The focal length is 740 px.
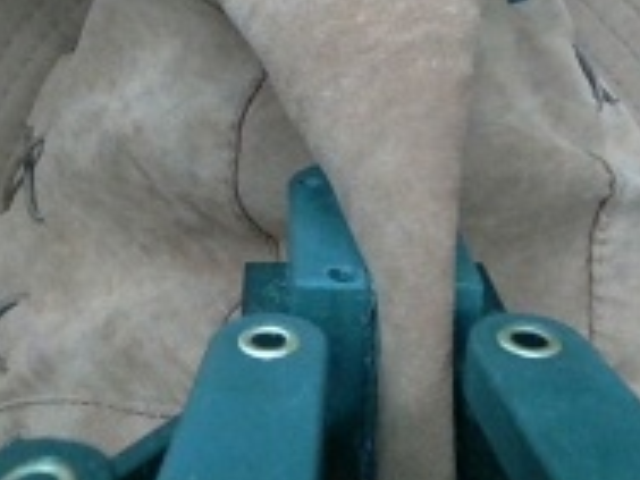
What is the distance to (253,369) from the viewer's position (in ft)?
0.235

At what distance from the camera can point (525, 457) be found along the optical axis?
66 mm

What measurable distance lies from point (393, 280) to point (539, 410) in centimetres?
2.4

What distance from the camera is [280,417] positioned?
0.065m

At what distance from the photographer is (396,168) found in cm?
8.9

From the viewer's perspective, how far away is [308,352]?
0.242 feet

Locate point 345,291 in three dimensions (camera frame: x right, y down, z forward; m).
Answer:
(0.003, 0.006, 0.085)

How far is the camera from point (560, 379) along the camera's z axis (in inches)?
2.83

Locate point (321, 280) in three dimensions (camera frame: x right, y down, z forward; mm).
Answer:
(0, 5, 85)

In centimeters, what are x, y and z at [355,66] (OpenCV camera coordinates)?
(0.4, -2.2, 9.1)

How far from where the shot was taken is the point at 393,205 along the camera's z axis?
0.088 m

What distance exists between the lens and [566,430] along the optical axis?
0.065m

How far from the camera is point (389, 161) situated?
0.089 m

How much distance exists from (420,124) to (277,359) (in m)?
0.034

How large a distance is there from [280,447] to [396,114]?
4.4 centimetres
